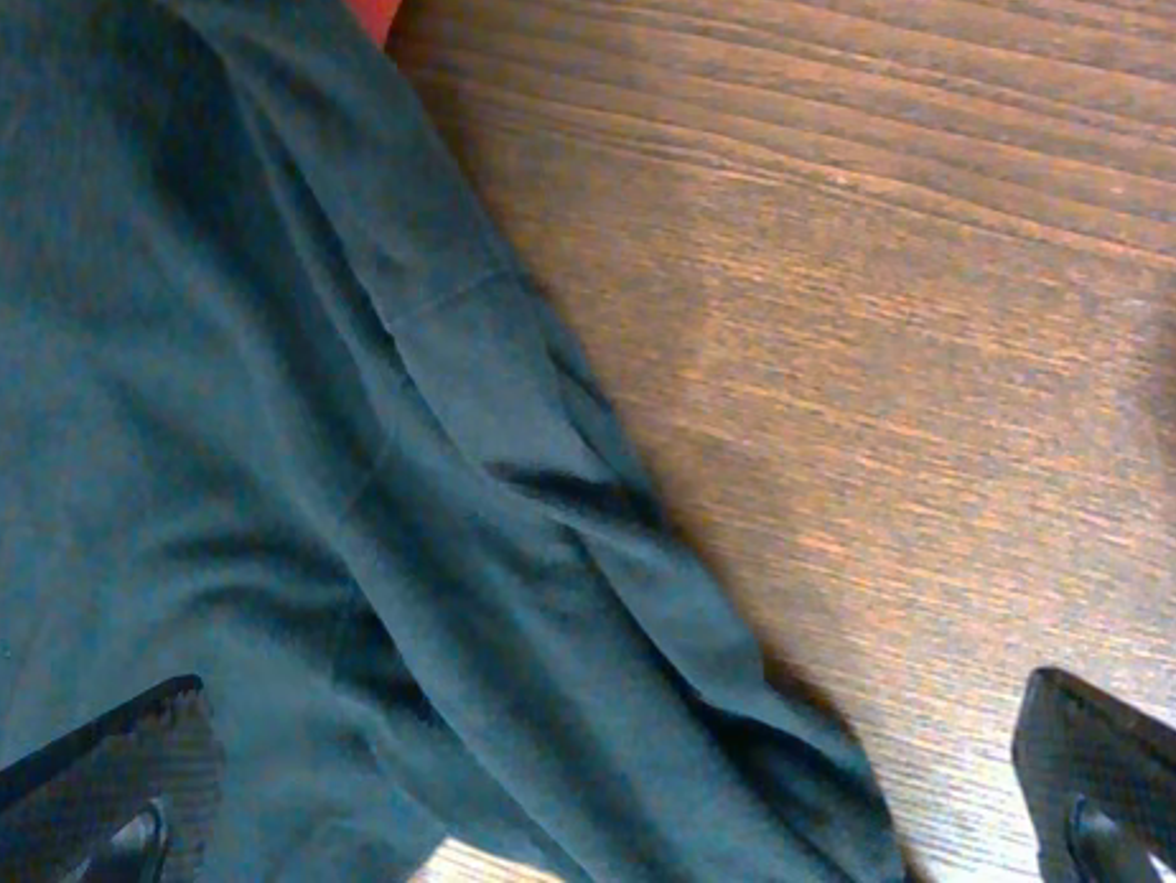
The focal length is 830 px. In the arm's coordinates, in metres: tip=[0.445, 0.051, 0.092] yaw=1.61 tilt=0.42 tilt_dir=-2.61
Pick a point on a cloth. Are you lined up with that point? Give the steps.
Cloth: at (222, 421)
Spot straight below the gripper: (698, 555)
Gap right in the picture: about -0.106 m
Gap up in the picture: about 0.026 m
Picture right, in the arm's axes = (cos(yaw), sin(yaw)) = (cos(1.61), sin(1.61)) = (-0.039, 0.999)
Picture up, in the arm's axes = (-sin(yaw), cos(yaw)) = (-0.999, -0.039)
Move = gap right * picture right + gap up * picture up = -0.106 * (-0.039, 0.999) + 0.026 * (-0.999, -0.039) = (-0.022, -0.107) m
New position = tip + move = (0.445, 0.051) + (-0.022, -0.107) = (0.423, -0.056) m
Length of the move = sqrt((-0.022)^2 + (-0.107)^2) = 0.109 m
Lined up (within 0.02 m)? 0.109 >= 0.02, so no
